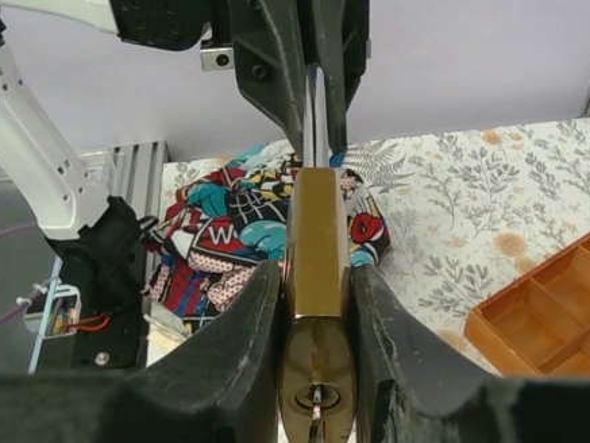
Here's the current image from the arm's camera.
(1) Which of the spot at pixel (397, 354) and the spot at pixel (115, 74) is at the front, depth-wise? Reply in plain English.
Solution: The spot at pixel (397, 354) is nearer the lens.
(2) what's the real distance the spot at pixel (103, 37) to the spot at pixel (397, 354)
Reply in plain English.
Solution: About 0.820 m apart.
(3) Depth estimate for the spot at pixel (272, 251), please. Reply in plain English.
Solution: 0.673 m.
(4) Camera distance of the spot at pixel (84, 328)? Reply in plain English.
Solution: It's about 0.683 m away.
(5) The spot at pixel (103, 37) and the spot at pixel (290, 265): which of them is farther from the lens? Reply in plain English.
Solution: Probably the spot at pixel (103, 37).
